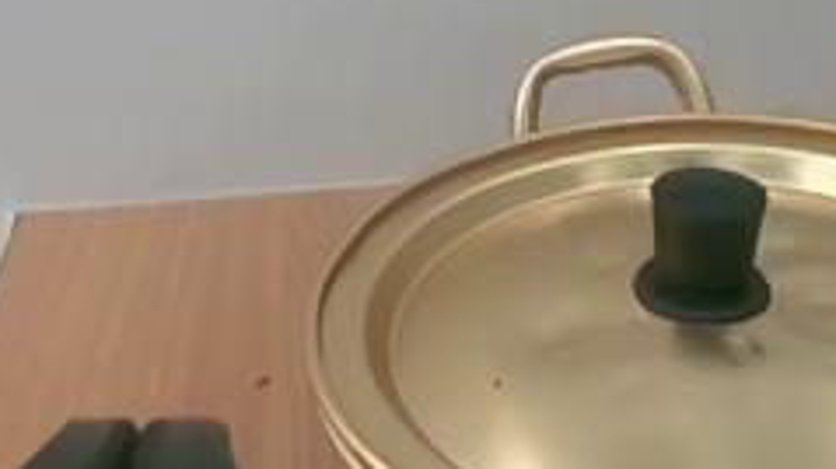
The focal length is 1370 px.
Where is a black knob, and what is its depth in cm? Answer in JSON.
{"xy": [701, 281], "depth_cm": 27.3}
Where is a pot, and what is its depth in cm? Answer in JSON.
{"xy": [746, 421], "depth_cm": 24.8}
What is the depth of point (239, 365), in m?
0.41
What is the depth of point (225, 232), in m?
0.48
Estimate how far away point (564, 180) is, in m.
0.35
